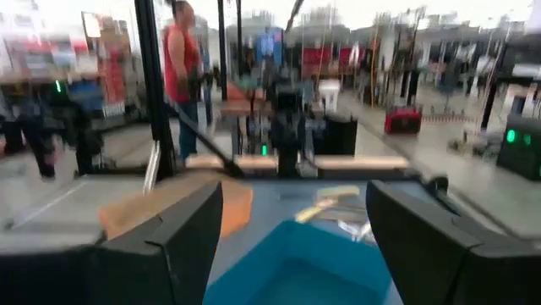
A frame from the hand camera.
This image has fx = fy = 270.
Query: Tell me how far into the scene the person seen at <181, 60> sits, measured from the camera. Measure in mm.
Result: I'd estimate 2191mm.
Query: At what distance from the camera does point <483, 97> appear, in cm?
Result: Around 425.4cm.
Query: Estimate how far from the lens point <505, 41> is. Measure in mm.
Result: Roughly 3354mm from the viewpoint.
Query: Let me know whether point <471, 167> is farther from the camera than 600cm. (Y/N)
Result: N
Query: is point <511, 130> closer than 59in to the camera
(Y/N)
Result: N
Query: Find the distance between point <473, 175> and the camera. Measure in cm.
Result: The depth is 293.5cm.
